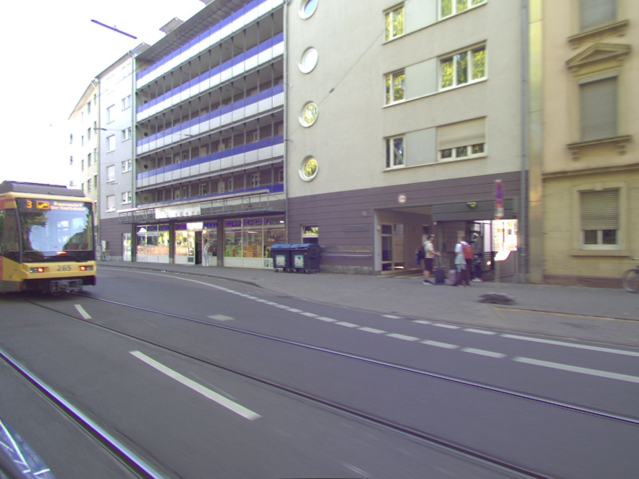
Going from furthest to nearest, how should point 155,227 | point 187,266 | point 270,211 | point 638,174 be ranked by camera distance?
1. point 155,227
2. point 187,266
3. point 270,211
4. point 638,174

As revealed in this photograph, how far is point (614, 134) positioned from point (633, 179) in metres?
1.47

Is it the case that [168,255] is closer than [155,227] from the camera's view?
Yes

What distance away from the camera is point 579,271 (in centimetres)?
1252

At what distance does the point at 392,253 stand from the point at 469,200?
9.32m

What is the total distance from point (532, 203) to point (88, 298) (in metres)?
14.3

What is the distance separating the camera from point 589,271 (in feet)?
40.5

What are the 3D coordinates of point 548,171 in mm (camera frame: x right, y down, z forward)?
(7515, -2171, 12963)

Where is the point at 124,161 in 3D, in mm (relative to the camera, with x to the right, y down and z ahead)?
(-17402, -6788, 35848)

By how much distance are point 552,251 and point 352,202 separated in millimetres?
8532

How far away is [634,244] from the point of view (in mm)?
11624

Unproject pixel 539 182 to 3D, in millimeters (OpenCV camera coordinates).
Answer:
(7403, -1877, 13299)

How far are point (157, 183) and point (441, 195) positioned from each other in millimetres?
24051

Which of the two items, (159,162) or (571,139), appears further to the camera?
(159,162)

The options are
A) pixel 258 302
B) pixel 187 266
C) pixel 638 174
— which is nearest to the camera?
pixel 258 302

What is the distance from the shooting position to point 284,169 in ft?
71.2

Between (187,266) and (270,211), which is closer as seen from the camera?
(270,211)

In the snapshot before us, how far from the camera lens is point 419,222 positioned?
20961 mm

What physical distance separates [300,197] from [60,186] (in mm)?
10914

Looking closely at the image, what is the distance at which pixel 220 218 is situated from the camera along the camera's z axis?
2572 cm

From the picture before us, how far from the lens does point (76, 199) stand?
12.0 meters

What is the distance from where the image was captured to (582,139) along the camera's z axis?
12.6 metres

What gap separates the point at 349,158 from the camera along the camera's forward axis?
18.7 metres
